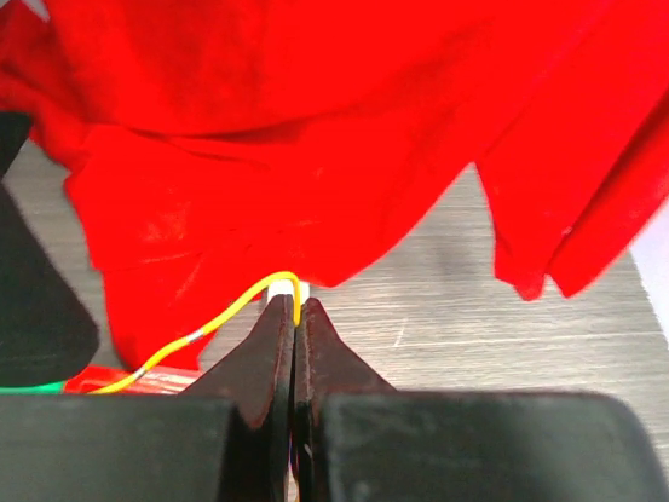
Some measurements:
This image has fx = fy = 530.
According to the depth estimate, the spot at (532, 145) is 28 cm from the camera.
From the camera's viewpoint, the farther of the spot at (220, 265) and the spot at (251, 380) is the spot at (220, 265).
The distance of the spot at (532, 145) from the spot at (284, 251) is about 19 cm.
